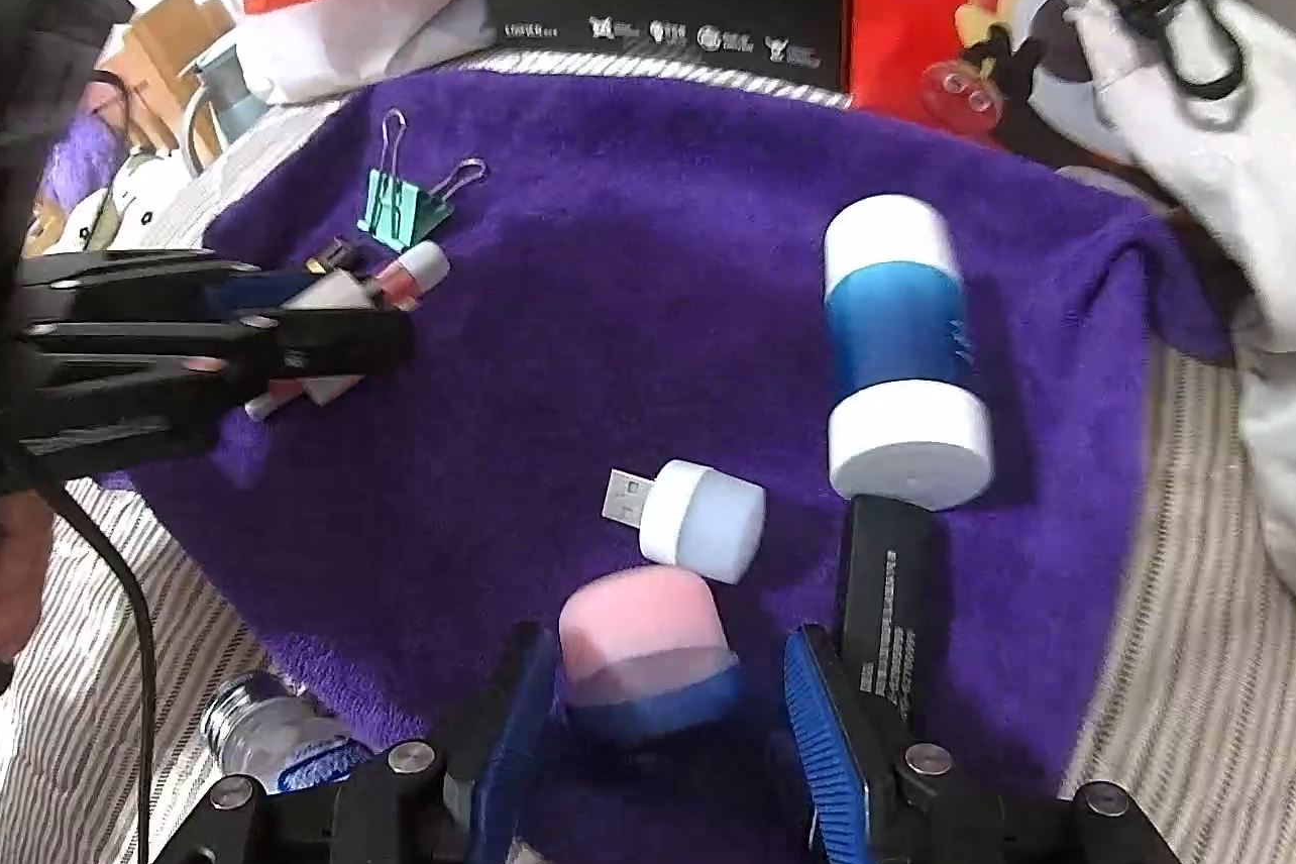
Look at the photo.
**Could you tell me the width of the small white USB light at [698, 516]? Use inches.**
I'd say 0.9 in.

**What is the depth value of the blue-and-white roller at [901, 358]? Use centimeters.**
12.2 cm, roughly.

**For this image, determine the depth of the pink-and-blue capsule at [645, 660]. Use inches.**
4.6 in.

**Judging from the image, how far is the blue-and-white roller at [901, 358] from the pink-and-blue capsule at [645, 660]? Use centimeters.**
roughly 8.1 cm

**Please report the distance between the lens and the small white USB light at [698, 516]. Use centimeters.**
Somewhere near 12.6 cm.

